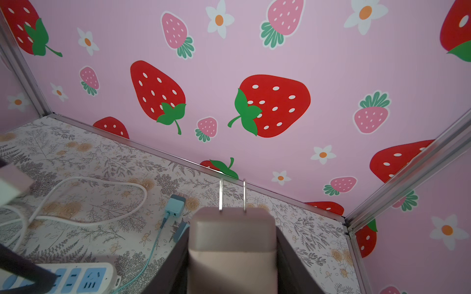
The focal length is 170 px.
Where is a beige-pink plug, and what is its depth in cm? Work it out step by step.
Pixel: (232, 244)
Opposite edges: (189, 236), (276, 236)
Size in the image = 276 − 189 = 87 px
True size ≈ 4.0 cm
Distance from the camera = focal length × true size ÷ size in the image = 170 × 4.0 ÷ 87 = 7.8 cm
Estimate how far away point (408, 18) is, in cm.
28.5
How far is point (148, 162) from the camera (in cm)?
55.3
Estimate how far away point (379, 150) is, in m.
0.421
